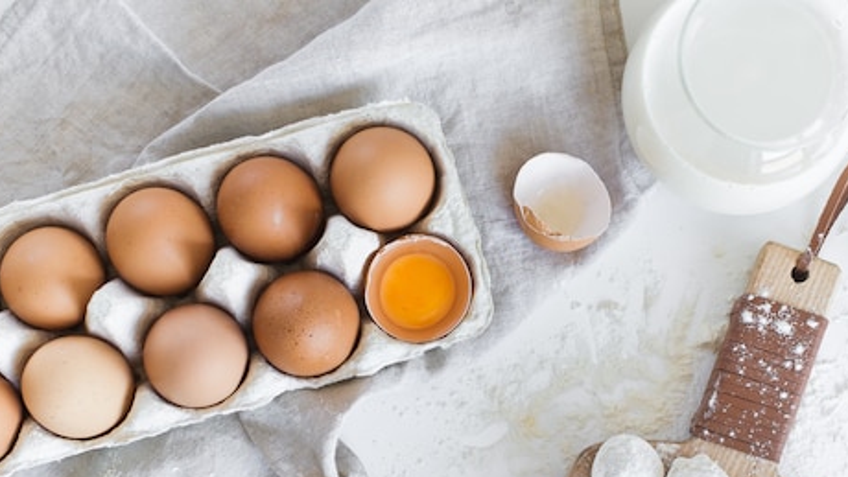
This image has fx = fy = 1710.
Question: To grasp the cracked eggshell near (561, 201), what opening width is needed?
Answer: about 1.7 inches

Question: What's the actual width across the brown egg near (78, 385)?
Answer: about 1.7 inches

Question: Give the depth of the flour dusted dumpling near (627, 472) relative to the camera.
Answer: about 28.2 inches

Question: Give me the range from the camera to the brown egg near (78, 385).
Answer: about 25.9 inches

